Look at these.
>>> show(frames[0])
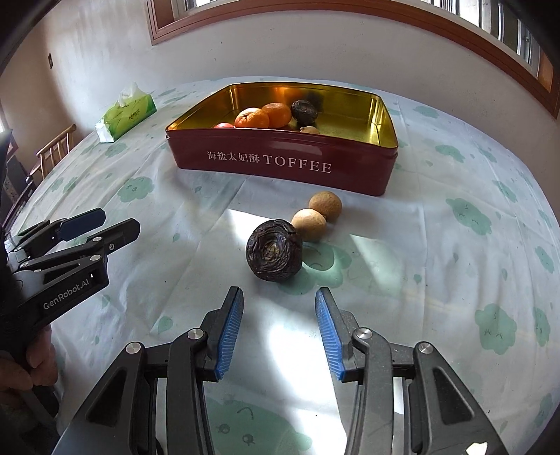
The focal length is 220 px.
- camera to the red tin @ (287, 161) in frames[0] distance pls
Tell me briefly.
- Somewhere near 18.2 centimetres.
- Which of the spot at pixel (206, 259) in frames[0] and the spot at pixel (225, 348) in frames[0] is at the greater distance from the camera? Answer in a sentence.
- The spot at pixel (206, 259) in frames[0] lies farther out.
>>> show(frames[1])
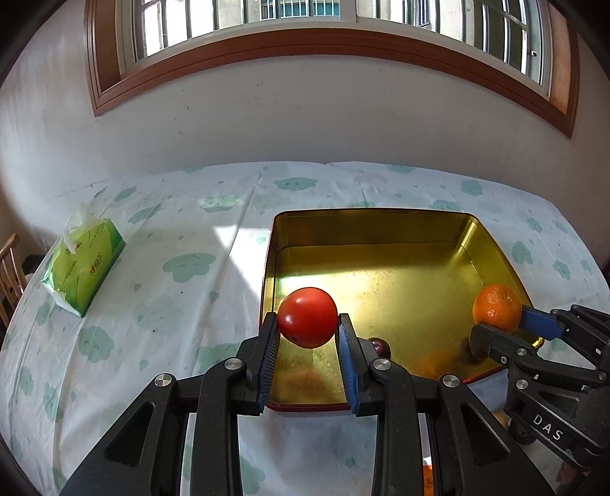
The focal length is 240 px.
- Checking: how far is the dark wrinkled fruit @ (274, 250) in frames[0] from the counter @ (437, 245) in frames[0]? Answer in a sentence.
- That's roughly 13.9 centimetres.
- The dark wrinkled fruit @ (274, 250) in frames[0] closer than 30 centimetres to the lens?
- Yes.
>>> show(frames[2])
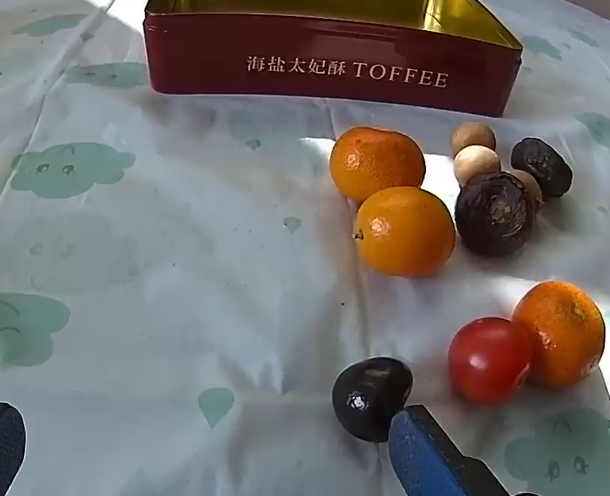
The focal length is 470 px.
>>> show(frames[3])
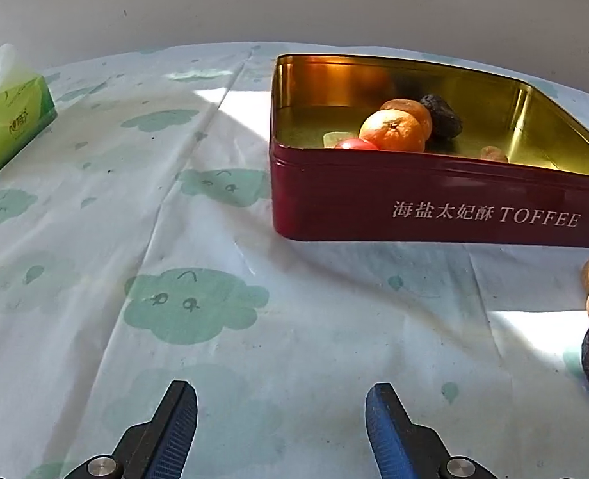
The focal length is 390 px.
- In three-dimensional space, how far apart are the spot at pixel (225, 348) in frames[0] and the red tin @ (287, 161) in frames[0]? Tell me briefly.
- 15.7 centimetres or so.
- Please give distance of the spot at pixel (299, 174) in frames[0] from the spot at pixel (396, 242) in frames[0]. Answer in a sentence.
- That's roughly 10.3 centimetres.
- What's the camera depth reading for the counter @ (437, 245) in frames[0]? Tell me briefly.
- Maybe 14.7 centimetres.
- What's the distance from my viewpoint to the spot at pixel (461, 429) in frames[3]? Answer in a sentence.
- That's 12.4 centimetres.
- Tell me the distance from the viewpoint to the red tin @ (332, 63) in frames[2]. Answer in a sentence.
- Its depth is about 25.3 centimetres.
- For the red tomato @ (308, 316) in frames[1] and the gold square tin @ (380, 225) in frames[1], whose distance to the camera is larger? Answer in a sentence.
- That would be the gold square tin.
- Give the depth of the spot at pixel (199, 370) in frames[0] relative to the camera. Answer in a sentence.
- The camera is 6.1 centimetres from the spot at pixel (199, 370) in frames[0].
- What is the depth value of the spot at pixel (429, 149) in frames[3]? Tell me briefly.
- Around 28.5 centimetres.
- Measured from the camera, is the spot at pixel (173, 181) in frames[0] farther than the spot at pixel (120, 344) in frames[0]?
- Yes.
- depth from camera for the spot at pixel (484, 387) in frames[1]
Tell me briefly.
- Somewhere near 13.8 centimetres.
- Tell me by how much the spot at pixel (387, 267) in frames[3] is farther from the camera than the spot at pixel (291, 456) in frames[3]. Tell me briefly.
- by 6.9 centimetres
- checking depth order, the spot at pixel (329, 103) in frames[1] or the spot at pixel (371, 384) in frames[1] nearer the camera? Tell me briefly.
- Looks like the spot at pixel (371, 384) in frames[1].
